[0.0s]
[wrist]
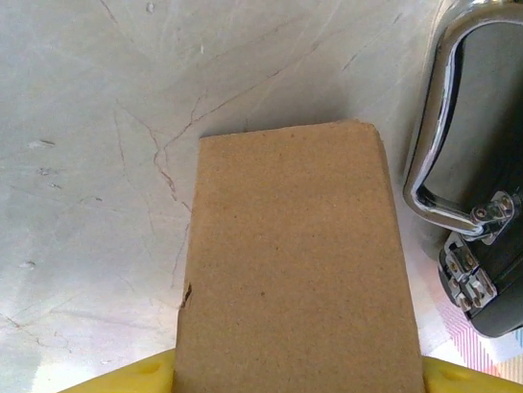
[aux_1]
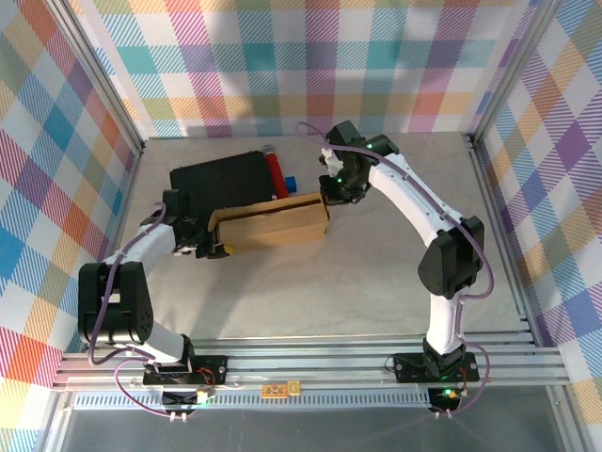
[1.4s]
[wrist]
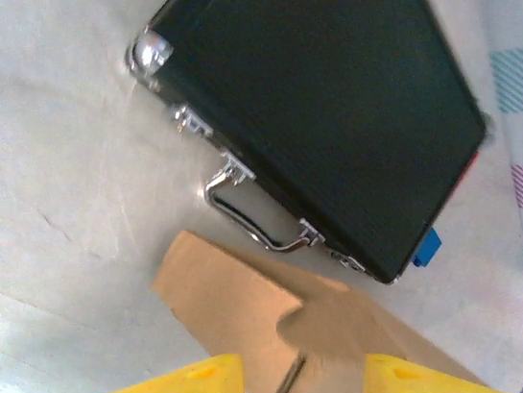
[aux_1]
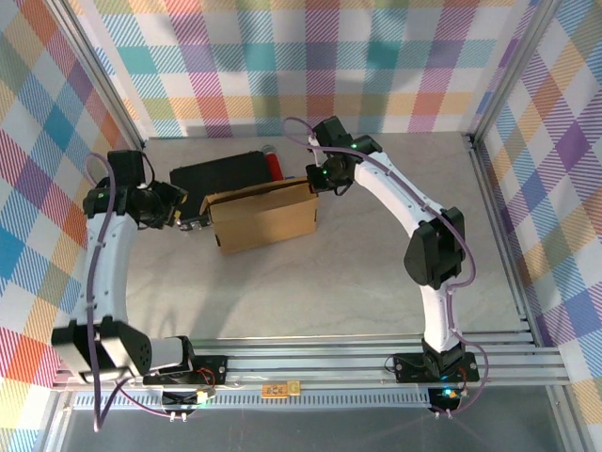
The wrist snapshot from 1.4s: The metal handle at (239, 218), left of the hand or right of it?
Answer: left
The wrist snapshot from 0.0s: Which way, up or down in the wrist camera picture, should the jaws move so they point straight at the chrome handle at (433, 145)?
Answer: up
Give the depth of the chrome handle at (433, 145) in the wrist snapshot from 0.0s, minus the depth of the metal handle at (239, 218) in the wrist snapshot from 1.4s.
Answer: -189 millimetres
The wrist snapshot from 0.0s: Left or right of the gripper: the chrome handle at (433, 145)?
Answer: right
